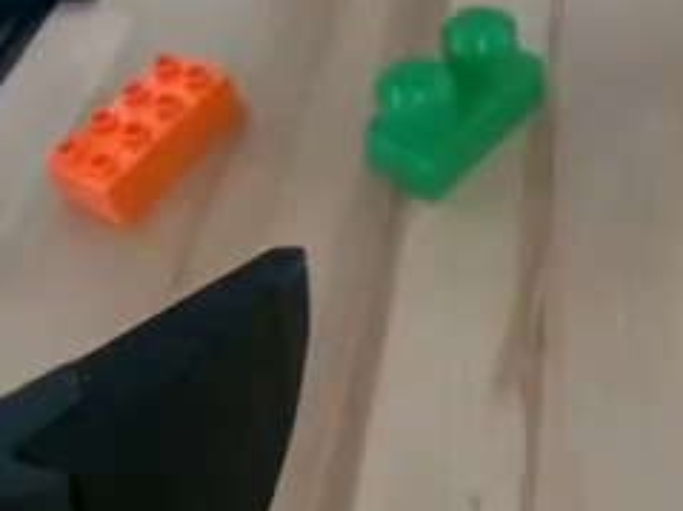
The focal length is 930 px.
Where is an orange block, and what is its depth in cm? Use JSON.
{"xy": [172, 115], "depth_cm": 32.0}
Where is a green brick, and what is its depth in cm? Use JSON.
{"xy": [458, 101], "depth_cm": 29.8}
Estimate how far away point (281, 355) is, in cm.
9.4
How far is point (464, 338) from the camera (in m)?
0.264
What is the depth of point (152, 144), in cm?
31.2
